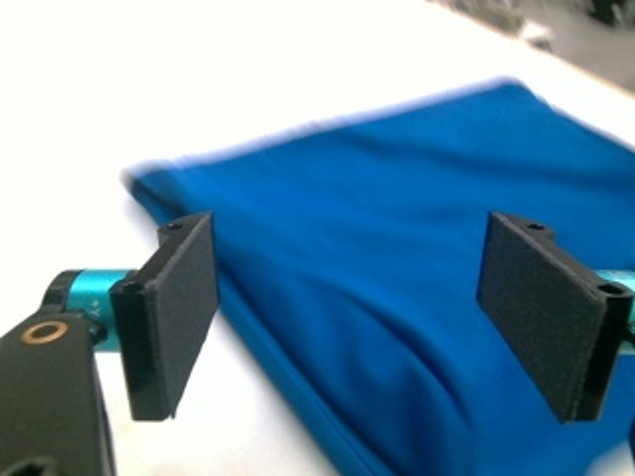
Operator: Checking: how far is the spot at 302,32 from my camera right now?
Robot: 0.408 m or so.
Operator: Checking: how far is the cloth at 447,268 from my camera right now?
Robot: 0.206 m or so.
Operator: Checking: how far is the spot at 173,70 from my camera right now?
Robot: 0.297 m or so.
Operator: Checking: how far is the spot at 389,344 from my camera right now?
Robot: 0.167 m or so.
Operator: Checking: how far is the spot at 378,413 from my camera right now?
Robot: 0.148 m or so.
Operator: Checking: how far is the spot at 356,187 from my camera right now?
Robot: 0.241 m or so.
